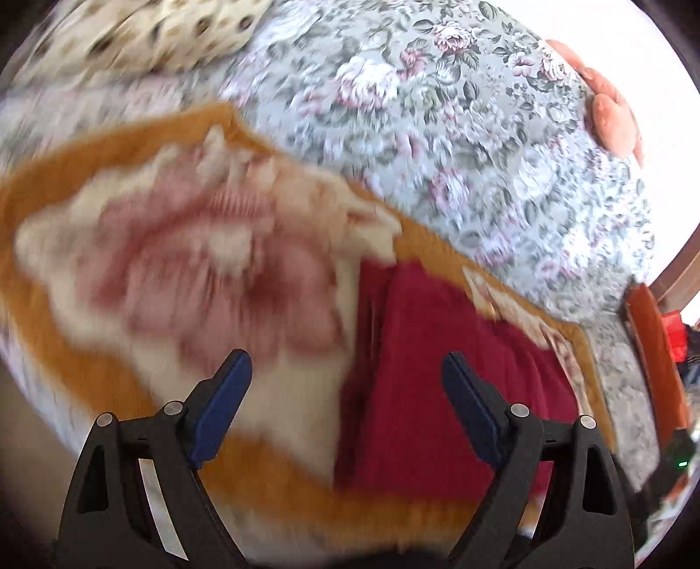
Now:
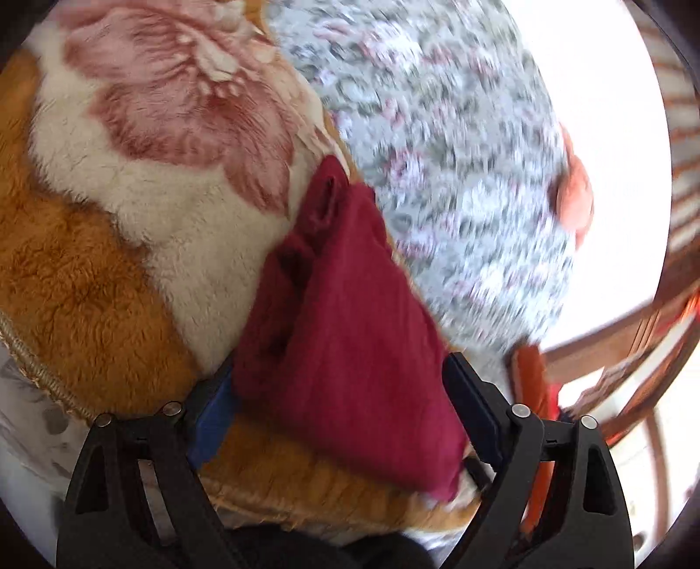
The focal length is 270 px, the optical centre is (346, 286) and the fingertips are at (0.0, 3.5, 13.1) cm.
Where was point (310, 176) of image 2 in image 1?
[357, 282]
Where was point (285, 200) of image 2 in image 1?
[339, 334]
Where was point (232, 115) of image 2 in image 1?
[270, 293]
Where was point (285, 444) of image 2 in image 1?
[384, 504]
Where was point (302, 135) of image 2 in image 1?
[338, 238]
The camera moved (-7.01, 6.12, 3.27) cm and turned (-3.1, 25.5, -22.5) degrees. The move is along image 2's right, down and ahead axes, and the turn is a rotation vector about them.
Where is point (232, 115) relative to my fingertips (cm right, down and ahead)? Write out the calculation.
In image 1: (270, 293)
Lens distortion: too large to triangulate
Estimated depth ~ 13.4 cm
Right of the camera ~ -7.2 cm
Down from the camera ~ -10.7 cm
Offset = (right, down, depth) - fingertips = (-7.2, -10.7, 13.4) - (0.0, 3.5, 13.1) = (-7.2, -14.2, 0.3) cm
Between the fingers? no
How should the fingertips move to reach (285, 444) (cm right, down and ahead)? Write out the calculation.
In image 1: (384, 504)
Lens distortion: too large to triangulate
Estimated depth ~ 11.2 cm
Right of the camera ~ -2.9 cm
Down from the camera ~ 7.6 cm
Offset = (right, down, depth) - fingertips = (-2.9, 7.6, 11.2) - (0.0, 3.5, 13.1) = (-2.9, 4.1, -1.9) cm
Between the fingers? no
